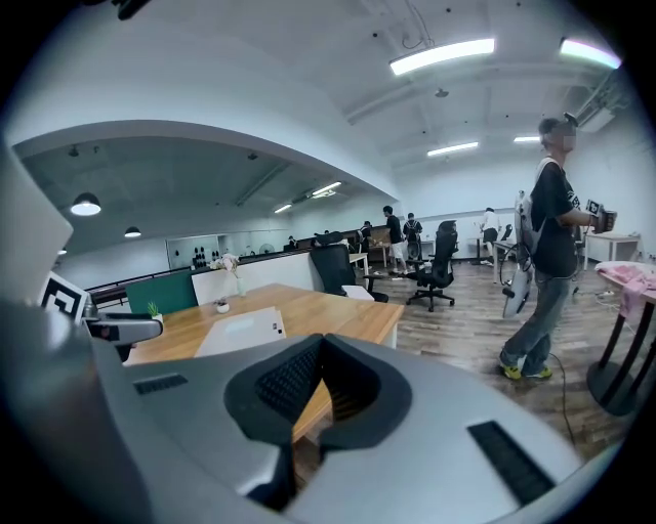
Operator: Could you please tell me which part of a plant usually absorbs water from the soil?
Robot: The roots
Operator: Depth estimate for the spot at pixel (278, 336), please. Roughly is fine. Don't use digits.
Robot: Thirty-six centimetres.
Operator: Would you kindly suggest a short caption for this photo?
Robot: Fisheye view of a busy open workspace
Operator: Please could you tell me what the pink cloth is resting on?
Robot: The round table on the right
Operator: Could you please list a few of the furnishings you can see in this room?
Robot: Desk, office chairs, round table, ceiling lights
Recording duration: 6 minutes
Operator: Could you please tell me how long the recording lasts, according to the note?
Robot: The recording lasts 6 minutes.
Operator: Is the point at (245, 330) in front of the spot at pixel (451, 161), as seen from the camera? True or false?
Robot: True.
